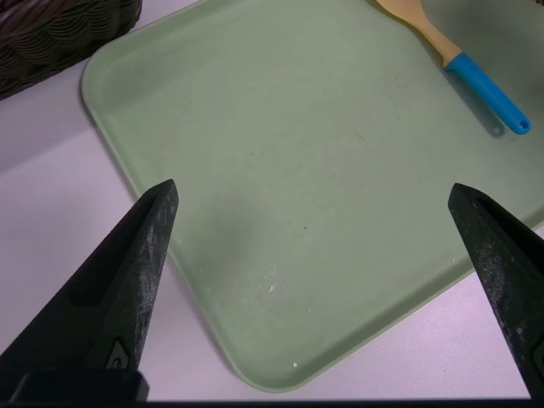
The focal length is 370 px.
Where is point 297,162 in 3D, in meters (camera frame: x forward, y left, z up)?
(0.266, -0.019, 0.030)

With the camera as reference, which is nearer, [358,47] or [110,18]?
[110,18]

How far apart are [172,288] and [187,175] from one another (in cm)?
7.9

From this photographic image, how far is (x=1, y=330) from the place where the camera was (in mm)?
241

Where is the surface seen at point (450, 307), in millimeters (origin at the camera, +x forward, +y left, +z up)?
(257, -129, -74)

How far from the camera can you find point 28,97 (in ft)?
0.872

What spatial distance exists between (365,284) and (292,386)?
0.084 m

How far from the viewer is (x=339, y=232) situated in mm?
260

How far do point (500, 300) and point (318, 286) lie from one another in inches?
6.61

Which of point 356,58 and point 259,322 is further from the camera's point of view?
point 356,58

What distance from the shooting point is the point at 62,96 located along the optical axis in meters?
0.267

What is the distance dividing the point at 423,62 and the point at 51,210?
29.5cm

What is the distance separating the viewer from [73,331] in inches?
2.65

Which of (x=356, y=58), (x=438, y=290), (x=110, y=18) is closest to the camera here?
(x=110, y=18)

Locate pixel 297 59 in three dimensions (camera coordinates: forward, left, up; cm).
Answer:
(27.8, -2.0, 11.0)

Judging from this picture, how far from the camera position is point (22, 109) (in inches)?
10.41

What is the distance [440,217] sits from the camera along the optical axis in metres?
0.265

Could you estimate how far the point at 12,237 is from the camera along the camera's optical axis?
0.251m

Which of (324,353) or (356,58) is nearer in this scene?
(324,353)

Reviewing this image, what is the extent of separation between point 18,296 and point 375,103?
11.20 inches

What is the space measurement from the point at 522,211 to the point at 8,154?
376mm

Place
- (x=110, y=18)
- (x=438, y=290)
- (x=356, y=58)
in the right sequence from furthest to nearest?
1. (x=356, y=58)
2. (x=438, y=290)
3. (x=110, y=18)

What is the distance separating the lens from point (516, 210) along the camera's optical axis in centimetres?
26.8
